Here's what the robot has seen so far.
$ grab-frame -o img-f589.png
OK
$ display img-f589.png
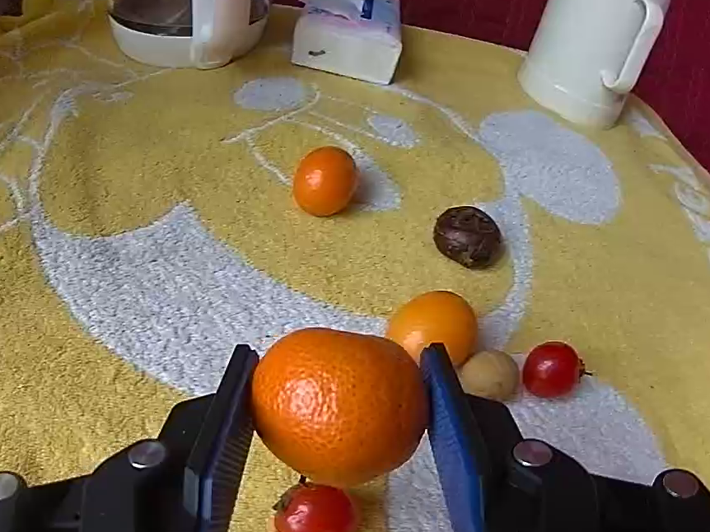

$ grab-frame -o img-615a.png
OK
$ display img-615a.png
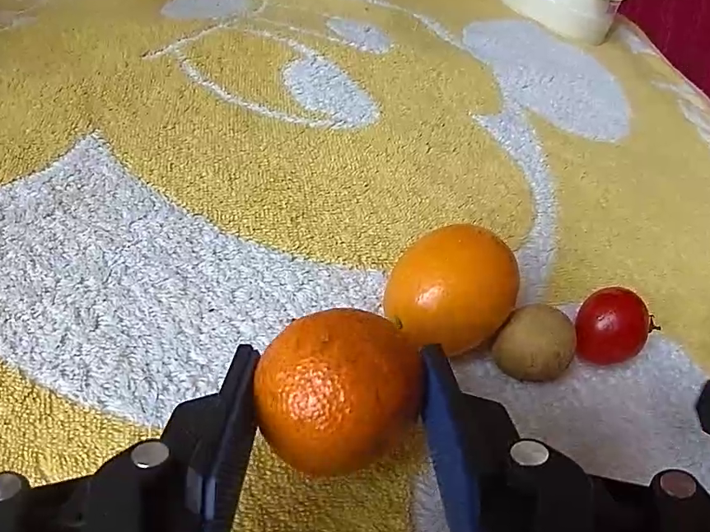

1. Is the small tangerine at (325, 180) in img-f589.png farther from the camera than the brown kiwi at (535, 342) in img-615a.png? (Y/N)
Y
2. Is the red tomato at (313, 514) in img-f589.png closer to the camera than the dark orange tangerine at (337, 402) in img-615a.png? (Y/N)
N
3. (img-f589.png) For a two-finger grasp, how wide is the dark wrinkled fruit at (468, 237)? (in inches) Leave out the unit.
1.7
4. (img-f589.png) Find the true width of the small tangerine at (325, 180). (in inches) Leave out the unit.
1.5
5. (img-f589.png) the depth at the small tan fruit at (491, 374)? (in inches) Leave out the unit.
8.3
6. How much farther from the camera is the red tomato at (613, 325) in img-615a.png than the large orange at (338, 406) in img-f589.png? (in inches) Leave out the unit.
2.2
